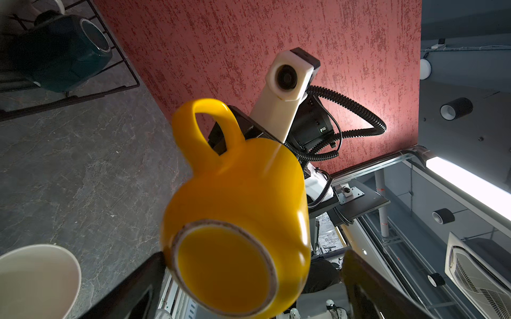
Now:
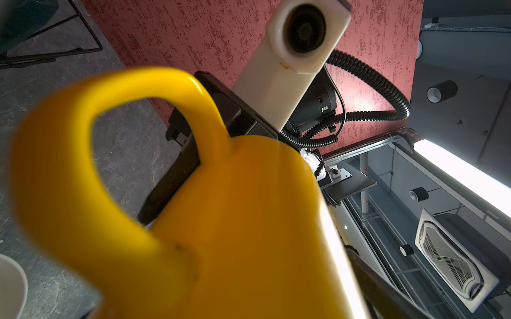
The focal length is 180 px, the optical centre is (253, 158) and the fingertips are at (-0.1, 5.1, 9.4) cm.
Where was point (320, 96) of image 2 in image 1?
[317, 120]
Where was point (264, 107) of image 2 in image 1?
[270, 126]
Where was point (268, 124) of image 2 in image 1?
[273, 136]
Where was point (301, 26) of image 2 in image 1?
[285, 75]
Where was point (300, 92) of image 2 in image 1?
[291, 113]
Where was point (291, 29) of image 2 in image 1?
[279, 77]
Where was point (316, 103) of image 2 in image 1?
[315, 125]
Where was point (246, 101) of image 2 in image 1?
[258, 122]
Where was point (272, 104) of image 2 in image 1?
[275, 122]
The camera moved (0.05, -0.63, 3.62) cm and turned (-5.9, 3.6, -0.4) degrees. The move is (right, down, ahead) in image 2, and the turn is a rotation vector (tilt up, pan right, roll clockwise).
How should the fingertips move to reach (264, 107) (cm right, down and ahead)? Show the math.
Match in image 1: (270, 126)
Lens distortion: small
Corrected for the turn = (270, 126) rotated by (5.9, -3.6, 0.4) degrees = (259, 107)
Parallax in x = 259 - 264 = -5 px, too small to triangulate
Depth ≈ 13.4 cm
Right of the camera ≈ 0.8 cm
Down from the camera ≈ -3.5 cm
From the fingertips = (right, down, depth) - fingertips = (0.8, -3.5, 13.4) - (-0.1, 5.1, 9.4) = (0.9, -8.6, 4.0) cm
Between the fingers? no
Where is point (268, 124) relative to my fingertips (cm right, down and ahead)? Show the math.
Match in image 1: (273, 136)
Lens distortion: small
Corrected for the turn = (273, 136) rotated by (5.9, -3.6, 0.4) degrees = (262, 117)
Parallax in y = 117 - 124 = -7 px, too small to triangulate
Depth ≈ 13.6 cm
Right of the camera ≈ 1.1 cm
Down from the camera ≈ -2.4 cm
From the fingertips = (right, down, depth) - fingertips = (1.1, -2.4, 13.6) - (-0.1, 5.1, 9.4) = (1.2, -7.5, 4.2) cm
Between the fingers? no
